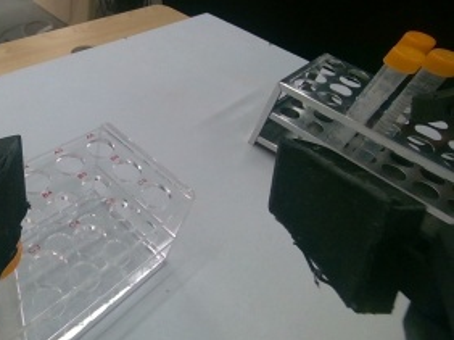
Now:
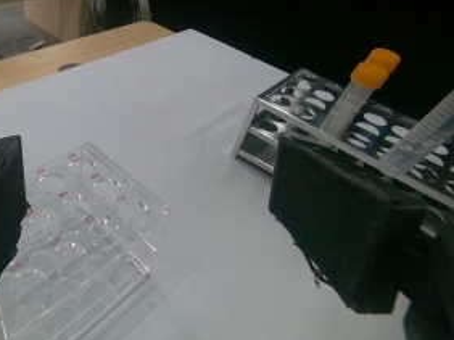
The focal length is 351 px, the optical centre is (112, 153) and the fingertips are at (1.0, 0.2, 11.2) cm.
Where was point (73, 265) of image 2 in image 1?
[92, 248]
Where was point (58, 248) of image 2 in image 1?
[78, 231]
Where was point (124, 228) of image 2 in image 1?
[145, 212]
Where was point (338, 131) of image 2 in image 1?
[366, 118]
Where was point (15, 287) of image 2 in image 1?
[33, 268]
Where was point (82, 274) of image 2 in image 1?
[101, 258]
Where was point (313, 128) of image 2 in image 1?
[339, 114]
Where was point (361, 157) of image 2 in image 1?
[390, 145]
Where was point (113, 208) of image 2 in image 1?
[132, 192]
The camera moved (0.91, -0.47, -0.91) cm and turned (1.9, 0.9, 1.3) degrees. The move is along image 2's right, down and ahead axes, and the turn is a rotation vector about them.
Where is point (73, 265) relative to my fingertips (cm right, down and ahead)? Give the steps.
Same point in image 1: (92, 248)
Lens distortion: small
Without the rotation = (92, 248) rotated by (-1.9, -0.9, -1.3) degrees = (89, 261)
Shift in x = 89 - 73 = 16 px
Pixels from centre = 89 - 112 = -23 px
Depth = (focal length * move right - pixels from centre * move ahead) / shift = (351 * 0.91 - (-23) * (-0.91)) / 16 = (319.41 - 20.93) / 16 = 298.48 / 16 = 18.7 cm
Right of the camera = (x - centre x) * depth / focal length = (73 - 112) * 18.7 / 351 = -2.1 cm
Down from the camera = (y - centre y) * depth / focal length = (265 - 153) * 18.7 / 351 = 6.0 cm
From the fingertips = (right, down, depth) - fingertips = (-2.1, 6.0, 18.7) - (1.0, 0.2, 11.2) = (-3.1, 5.8, 7.5) cm
Would the fingertips close on that exact spot? no
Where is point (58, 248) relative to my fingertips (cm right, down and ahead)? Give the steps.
Same point in image 1: (78, 231)
Lens distortion: small
Without the rotation = (78, 231) rotated by (-1.9, -0.9, -1.3) degrees = (74, 244)
Shift in x = 74 - 58 = 16 px
Pixels from centre = 74 - 112 = -38 px
Depth = (focal length * move right - pixels from centre * move ahead) / shift = (351 * 0.91 - (-38) * (-0.91)) / 16 = (319.41 - 34.58) / 16 = 284.83 / 16 = 17.8 cm
Right of the camera = (x - centre x) * depth / focal length = (58 - 112) * 17.8 / 351 = -2.7 cm
Down from the camera = (y - centre y) * depth / focal length = (248 - 153) * 17.8 / 351 = 4.8 cm
From the fingertips = (right, down, depth) - fingertips = (-2.7, 4.8, 17.8) - (1.0, 0.2, 11.2) = (-3.7, 4.6, 6.6) cm
Would the fingertips close on that exact spot? no
